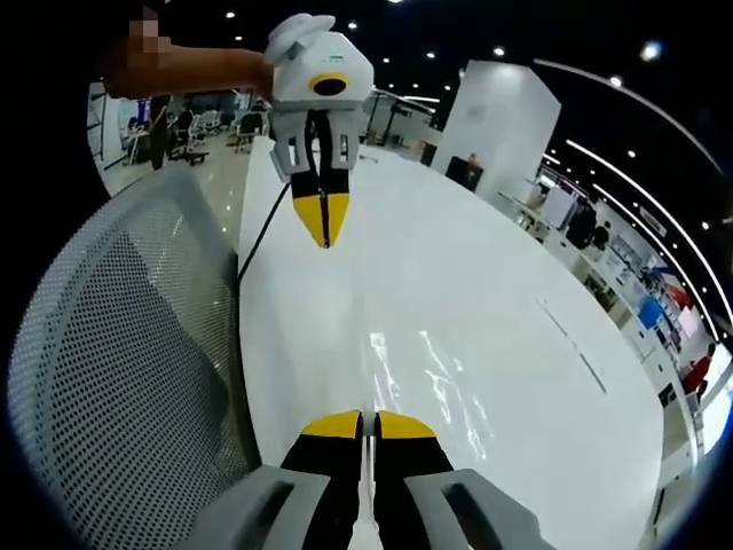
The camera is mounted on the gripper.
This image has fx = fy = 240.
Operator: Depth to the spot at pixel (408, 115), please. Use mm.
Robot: Roughly 4438 mm.
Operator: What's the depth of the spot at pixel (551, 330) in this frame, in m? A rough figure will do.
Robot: 0.40 m, roughly.
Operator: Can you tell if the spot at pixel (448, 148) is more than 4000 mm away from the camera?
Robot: No
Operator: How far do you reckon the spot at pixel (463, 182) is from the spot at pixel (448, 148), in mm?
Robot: I get 579 mm.
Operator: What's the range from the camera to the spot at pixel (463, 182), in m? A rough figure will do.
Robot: Around 2.28 m.
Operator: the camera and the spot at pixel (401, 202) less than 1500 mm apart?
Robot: Yes
